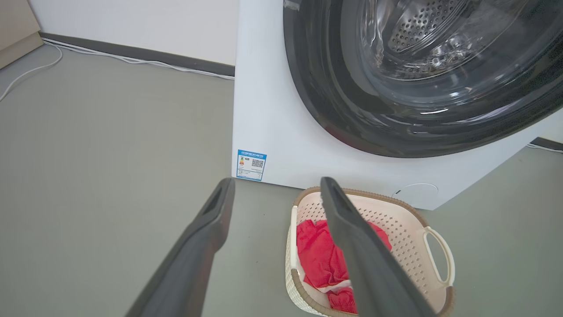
How far is the spot at pixel <360, 86> located from the spot at pixel <508, 100>?
[A] 240 mm
[B] 162 mm
[C] 74 mm
[D] 110 mm
A
Give me the depth of the spot at pixel <143, 128>.
[A] 2036 mm
[B] 671 mm
[C] 1169 mm
B
Depth-wise, which is further back, the spot at pixel <508, 100> or the spot at pixel <115, 257>?
[A] the spot at pixel <115, 257>
[B] the spot at pixel <508, 100>
A
How far back from the spot at pixel <360, 86> is the spot at pixel <331, 278> along the optical axis?
[A] 83 mm
[B] 57 mm
A
So how far is the spot at pixel <294, 46> from the spot at pixel <42, 183>?
[A] 679 mm
[B] 1041 mm
A
how far away is the spot at pixel <42, 183> from the camera in this shot
[A] 1082 mm
[B] 2341 mm
[C] 500 mm
[D] 231 mm
C
From this vantage point, how far off is the spot at pixel <294, 46>?
[A] 100 mm
[B] 169 mm
[C] 59 mm
[D] 285 mm
D
